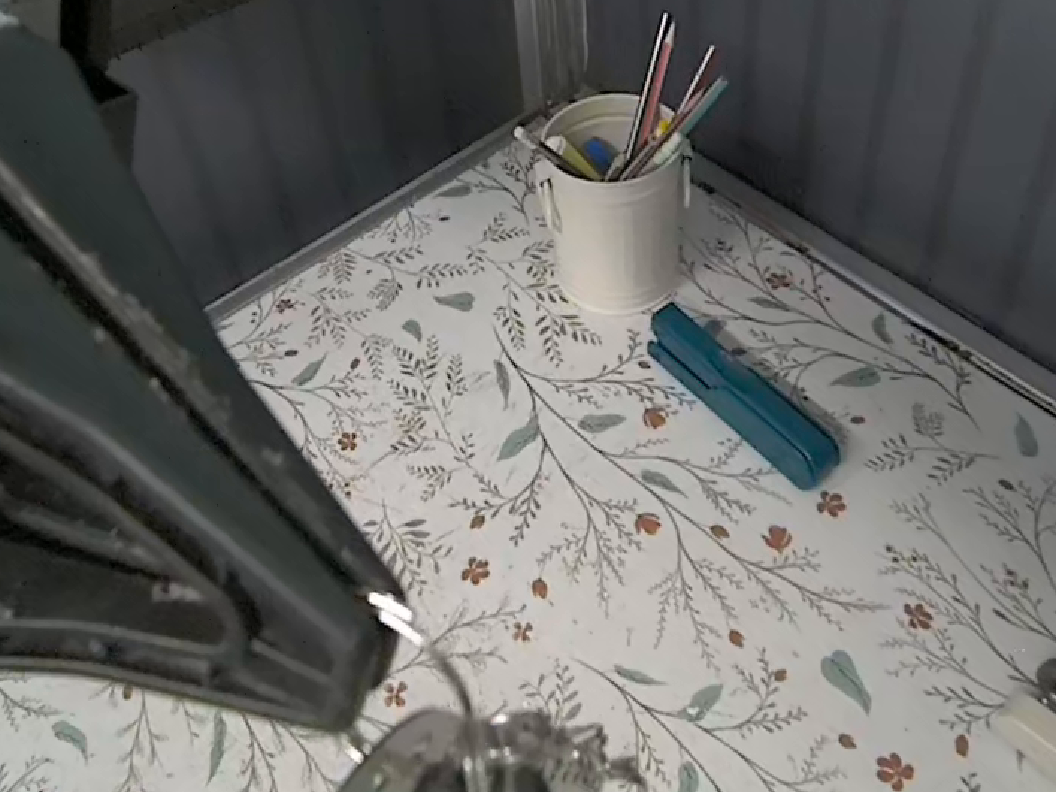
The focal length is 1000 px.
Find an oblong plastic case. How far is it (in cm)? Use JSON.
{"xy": [743, 392], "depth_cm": 62.2}
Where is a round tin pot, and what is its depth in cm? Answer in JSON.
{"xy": [611, 242], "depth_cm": 67.5}
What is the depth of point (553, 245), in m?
0.719
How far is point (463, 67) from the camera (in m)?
0.899
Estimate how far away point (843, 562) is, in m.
0.569
